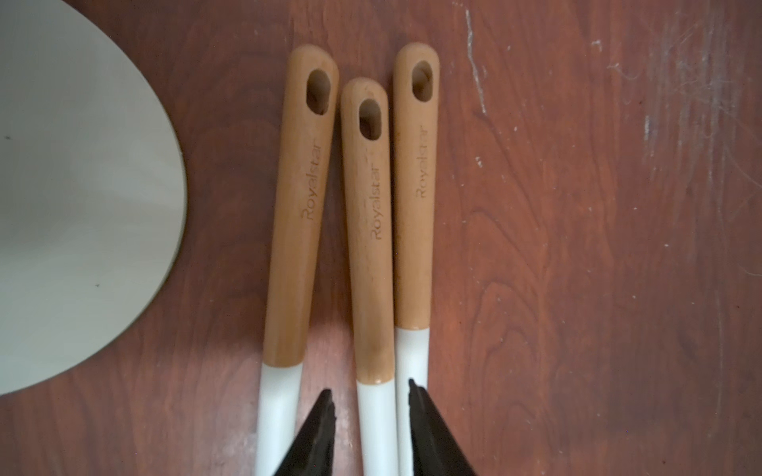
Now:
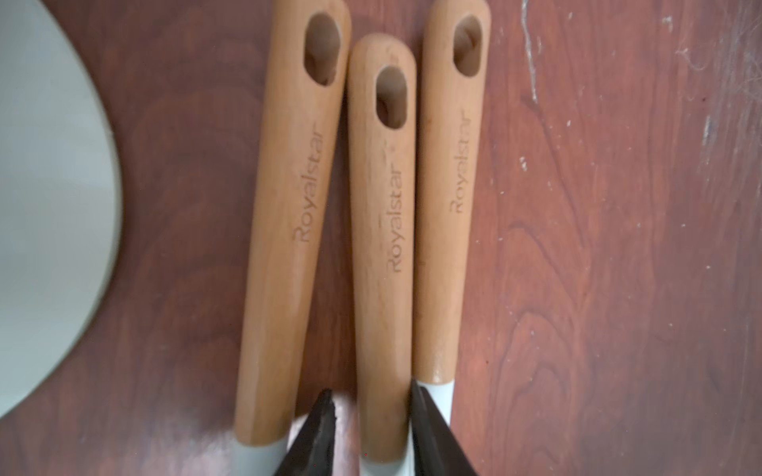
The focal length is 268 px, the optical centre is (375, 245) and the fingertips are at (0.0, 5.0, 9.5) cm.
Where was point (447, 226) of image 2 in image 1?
[415, 207]
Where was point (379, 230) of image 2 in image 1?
[364, 209]
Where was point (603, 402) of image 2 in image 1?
[573, 365]
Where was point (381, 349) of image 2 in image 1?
[369, 295]
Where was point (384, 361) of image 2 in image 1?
[371, 303]
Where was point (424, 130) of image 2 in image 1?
[395, 139]
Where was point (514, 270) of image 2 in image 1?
[478, 246]
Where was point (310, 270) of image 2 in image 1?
[315, 240]
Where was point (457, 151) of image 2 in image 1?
[419, 153]
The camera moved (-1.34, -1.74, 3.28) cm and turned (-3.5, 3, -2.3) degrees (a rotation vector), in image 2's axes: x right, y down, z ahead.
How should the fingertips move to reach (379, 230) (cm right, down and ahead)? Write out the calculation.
Match in image 1: (364, 209)
Lens distortion: small
Corrected for the turn = (364, 209) rotated by (3.5, -3, 2.3) degrees = (352, 191)
Shift in y = 191 - 230 = -39 px
Pixels from centre = 191 - 245 = -54 px
Depth = (focal length · move down - pixels from centre · move ahead) / shift = (268 · (-1.74) - (-54) · 3.28) / (-39) = (-466.32 - (-177.12)) / (-39) = -289.2 / (-39) = 7.4 cm
Right of the camera = (x - centre x) · depth / focal length = (379 - 375) · 7.4 / 268 = 0.1 cm
Down from the camera = (y - centre y) · depth / focal length = (230 - 245) · 7.4 / 268 = -0.4 cm
From the fingertips = (right, down, depth) - fingertips = (0.1, -0.4, 7.4) - (0.0, 5.0, 9.5) = (0.1, -5.4, -2.1) cm
If I closed now, would that point be between the fingertips? no
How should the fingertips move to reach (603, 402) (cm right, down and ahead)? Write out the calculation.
Match in image 1: (573, 365)
Lens distortion: small
Corrected for the turn = (573, 365) rotated by (3.5, -3, 2.3) degrees = (543, 349)
Shift in x = 543 - 603 = -60 px
Pixels from centre = 543 - 375 = 168 px
Depth = (focal length · move right - pixels from centre · move ahead) / shift = (268 · (-1.34) - 168 · 3.28) / (-60) = (-359.12 - 551.04) / (-60) = -910.16 / (-60) = 15.2 cm
Right of the camera ≈ 13.0 cm
Down from the camera ≈ 8.4 cm
From the fingertips = (right, down, depth) - fingertips = (13.0, 8.4, 15.2) - (0.0, 5.0, 9.5) = (13.0, 3.4, 5.7) cm
If I closed now, would that point be between the fingertips? no
